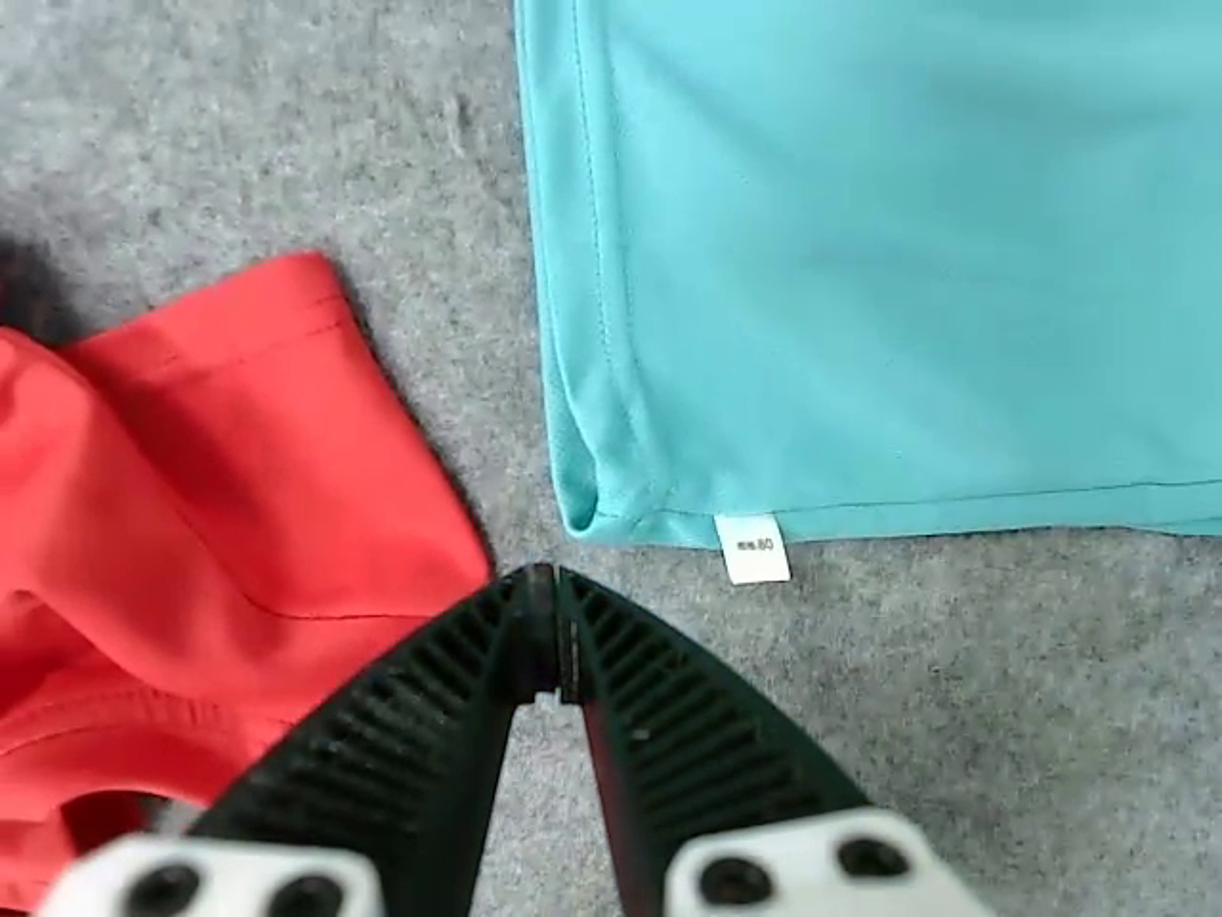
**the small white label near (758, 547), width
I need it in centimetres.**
1.5cm

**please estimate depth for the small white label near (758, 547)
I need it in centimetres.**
21.4cm

